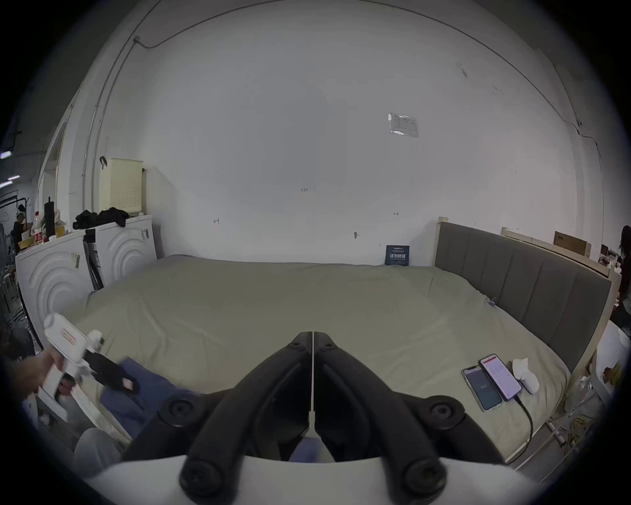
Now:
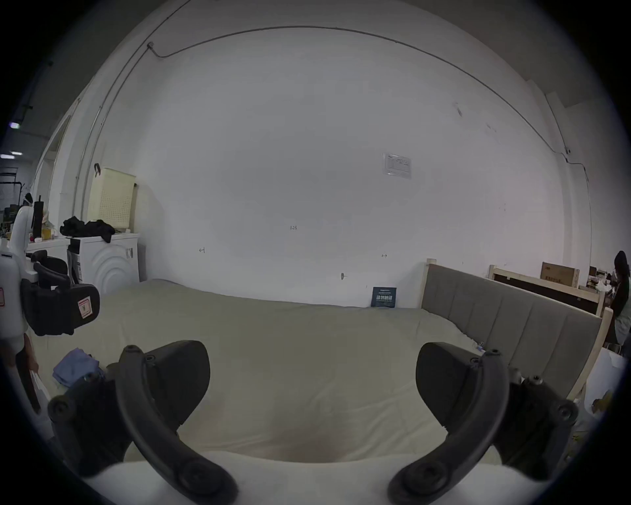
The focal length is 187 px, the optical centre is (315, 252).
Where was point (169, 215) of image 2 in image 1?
[181, 193]
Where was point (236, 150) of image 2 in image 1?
[240, 122]
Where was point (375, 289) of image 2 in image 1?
[388, 247]
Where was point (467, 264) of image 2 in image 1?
[479, 225]
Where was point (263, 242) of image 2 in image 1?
[275, 207]
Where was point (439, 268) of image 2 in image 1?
[450, 226]
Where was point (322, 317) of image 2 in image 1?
[337, 274]
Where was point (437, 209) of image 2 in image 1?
[447, 169]
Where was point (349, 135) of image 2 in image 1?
[353, 97]
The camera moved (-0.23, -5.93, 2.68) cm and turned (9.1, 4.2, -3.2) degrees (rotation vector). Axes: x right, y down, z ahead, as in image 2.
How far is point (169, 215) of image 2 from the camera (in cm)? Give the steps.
In image 1: (181, 193)
Lens distortion: too large to triangulate
Depth by eye ≈ 112.9 cm
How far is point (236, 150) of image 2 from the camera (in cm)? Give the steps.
In image 1: (240, 122)
Lens distortion: too large to triangulate
Depth by eye ≈ 110.6 cm
